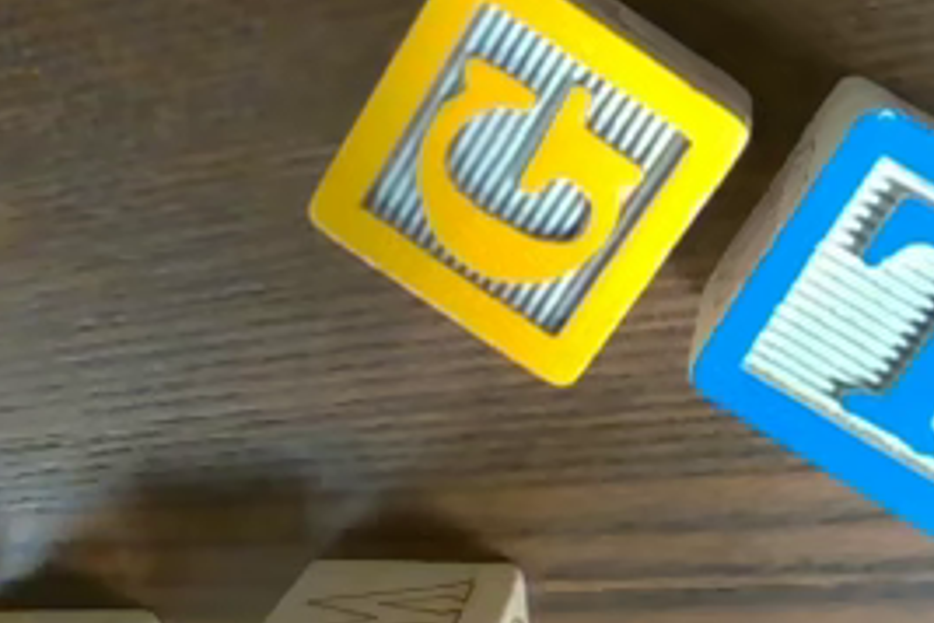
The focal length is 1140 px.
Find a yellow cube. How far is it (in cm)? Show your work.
Pixel: (550, 131)
Edge pixels: (389, 63), (668, 249)
Apparent span = √((668 - 389)² + (249 - 63)²) = 335 px
Actual span ≈ 3.0 cm
Depth = focal length × actual span / apparent span = 1140 × 3.0 / 335 = 10.2 cm
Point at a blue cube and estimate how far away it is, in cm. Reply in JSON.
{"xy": [932, 313], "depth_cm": 9.8}
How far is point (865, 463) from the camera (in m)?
0.102
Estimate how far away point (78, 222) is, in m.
0.148
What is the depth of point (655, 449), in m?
0.139
